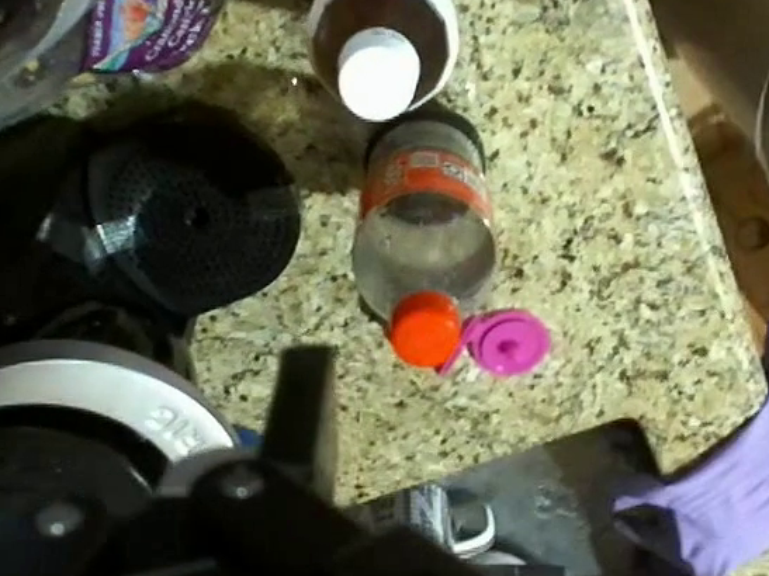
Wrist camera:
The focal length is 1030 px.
> Hey, how wide's the lid near (425, 316)?
approximately 30 mm
